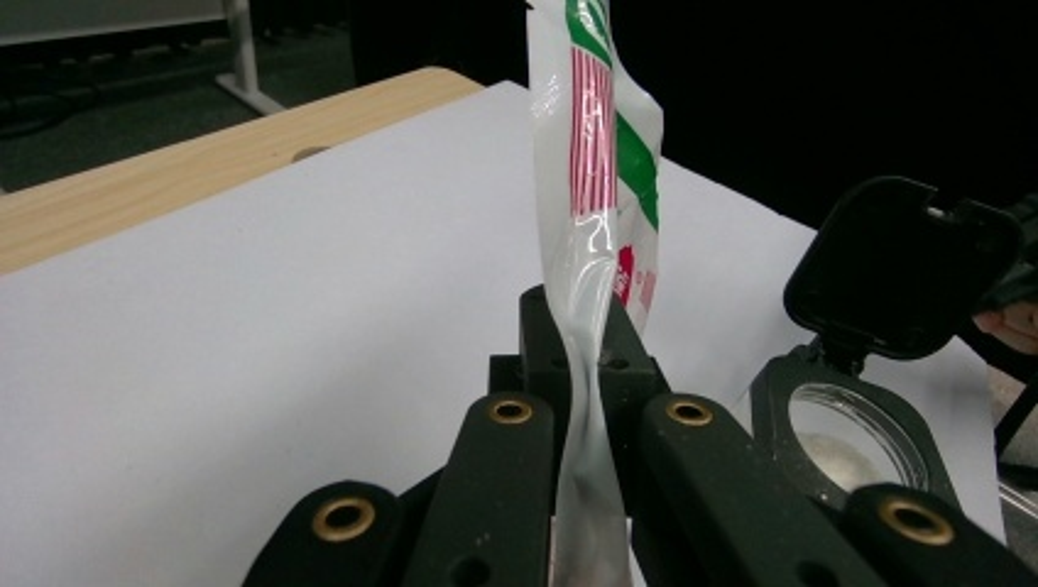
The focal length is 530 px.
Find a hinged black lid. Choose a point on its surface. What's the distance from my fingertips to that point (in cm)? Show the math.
Where the fingertips would meet: pixel (564, 328), depth ≈ 11.4 cm
Hinged black lid: pixel (902, 262), depth ≈ 21.8 cm
Forward = object depth − fingertip depth = 21.8 − 11.4 = 10.4 cm
Right of the fingertips ≈ 14.9 cm
Down from the fingertips ≈ -2.0 cm
Straight-line distance = √(forward² + right² + down²) = √(10.4² + 14.9² + (-2.0)²) = 18.3 cm
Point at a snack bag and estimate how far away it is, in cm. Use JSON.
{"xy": [596, 116], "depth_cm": 9.9}
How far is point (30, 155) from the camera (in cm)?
135.2
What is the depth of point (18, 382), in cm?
24.0
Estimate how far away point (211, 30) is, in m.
1.876
